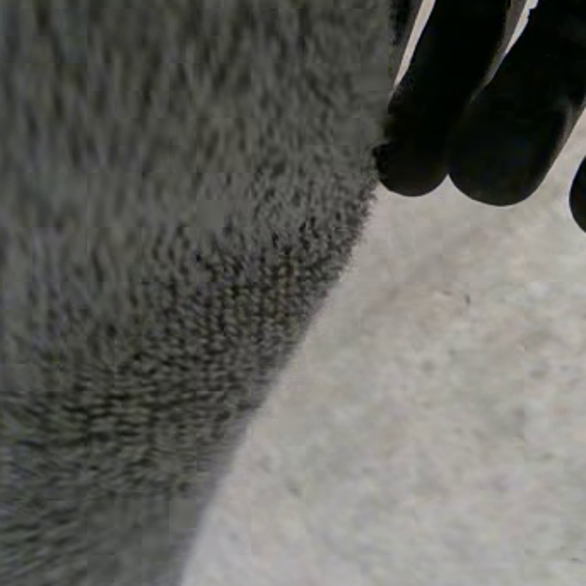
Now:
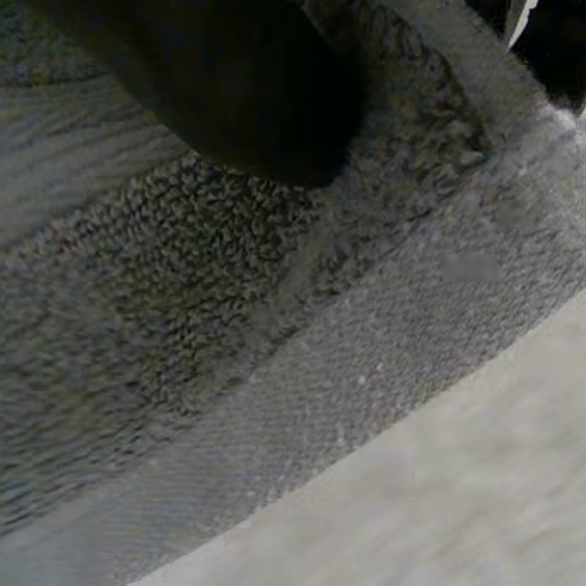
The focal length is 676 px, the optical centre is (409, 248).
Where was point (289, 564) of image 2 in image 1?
out of view
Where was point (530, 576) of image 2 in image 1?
out of view
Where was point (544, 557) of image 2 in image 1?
out of view
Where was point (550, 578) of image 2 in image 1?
out of view
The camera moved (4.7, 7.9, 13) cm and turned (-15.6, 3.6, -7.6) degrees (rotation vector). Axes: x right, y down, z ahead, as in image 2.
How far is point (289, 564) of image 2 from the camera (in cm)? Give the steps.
In image 1: out of view, so can't triangulate
Estimated depth ≈ 56.8 cm
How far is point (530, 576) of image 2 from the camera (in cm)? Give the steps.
In image 1: out of view, so can't triangulate
Estimated depth ≈ 54.4 cm
